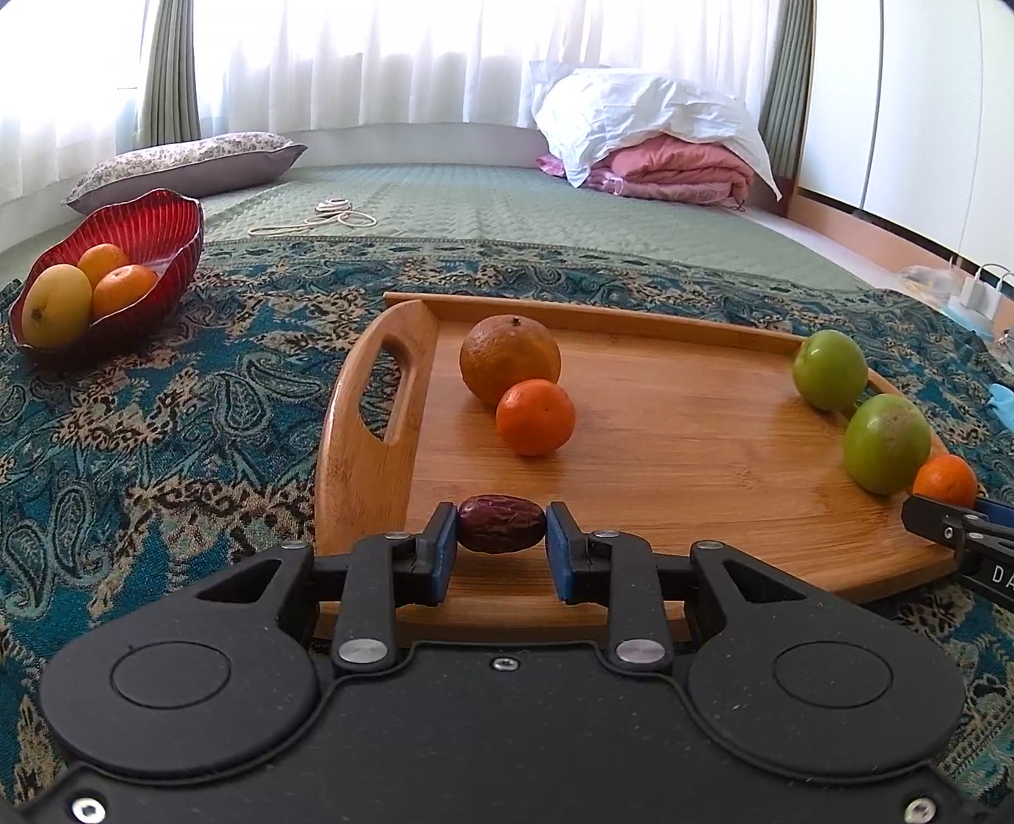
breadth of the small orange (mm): 36
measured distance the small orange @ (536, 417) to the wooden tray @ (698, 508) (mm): 86
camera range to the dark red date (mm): 142
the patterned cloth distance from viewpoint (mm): 202
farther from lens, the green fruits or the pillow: pillow
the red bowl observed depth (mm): 364
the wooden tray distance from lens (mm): 201
